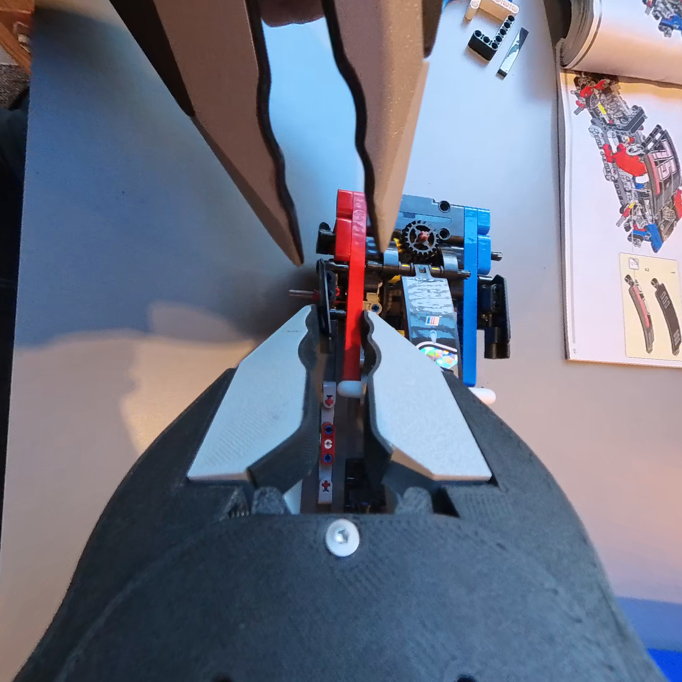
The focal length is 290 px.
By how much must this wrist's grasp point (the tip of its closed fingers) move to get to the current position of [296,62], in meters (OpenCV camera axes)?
(-0.032, -0.189, 0.056)

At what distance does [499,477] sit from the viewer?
6.4 centimetres

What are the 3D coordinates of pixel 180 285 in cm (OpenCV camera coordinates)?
(-10.2, -3.5, 18.2)

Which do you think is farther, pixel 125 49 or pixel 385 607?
pixel 125 49

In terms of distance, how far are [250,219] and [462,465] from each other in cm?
19.0

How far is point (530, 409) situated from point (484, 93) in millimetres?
251

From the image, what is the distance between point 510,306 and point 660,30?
0.801ft

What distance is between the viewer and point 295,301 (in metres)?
0.192

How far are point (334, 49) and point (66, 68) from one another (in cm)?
21.4

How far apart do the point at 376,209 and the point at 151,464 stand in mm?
110

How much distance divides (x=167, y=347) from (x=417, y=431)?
165 mm

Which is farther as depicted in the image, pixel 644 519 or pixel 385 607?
pixel 644 519

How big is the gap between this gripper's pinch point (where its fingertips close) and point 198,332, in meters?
0.094

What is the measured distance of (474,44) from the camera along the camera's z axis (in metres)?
0.229

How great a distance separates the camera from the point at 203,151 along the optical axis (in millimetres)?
192

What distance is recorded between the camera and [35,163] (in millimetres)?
176

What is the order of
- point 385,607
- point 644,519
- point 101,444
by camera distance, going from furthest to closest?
1. point 644,519
2. point 101,444
3. point 385,607

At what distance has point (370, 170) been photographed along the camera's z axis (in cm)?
10.7

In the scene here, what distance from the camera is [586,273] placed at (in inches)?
8.84

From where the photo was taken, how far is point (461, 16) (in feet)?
0.770

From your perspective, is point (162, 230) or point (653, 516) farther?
point (653, 516)

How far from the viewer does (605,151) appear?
0.236 metres

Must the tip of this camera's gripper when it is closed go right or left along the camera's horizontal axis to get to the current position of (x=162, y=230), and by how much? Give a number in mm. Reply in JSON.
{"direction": "left", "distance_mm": 114}

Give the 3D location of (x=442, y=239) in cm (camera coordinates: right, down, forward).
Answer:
(5.6, -5.6, 15.9)

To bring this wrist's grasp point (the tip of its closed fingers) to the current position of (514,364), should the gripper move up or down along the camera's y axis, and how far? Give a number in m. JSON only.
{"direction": "down", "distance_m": 0.031}

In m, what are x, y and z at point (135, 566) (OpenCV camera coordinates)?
(-0.035, 0.039, 0.049)

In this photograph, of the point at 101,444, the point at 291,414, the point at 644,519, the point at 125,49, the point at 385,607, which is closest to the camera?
the point at 385,607
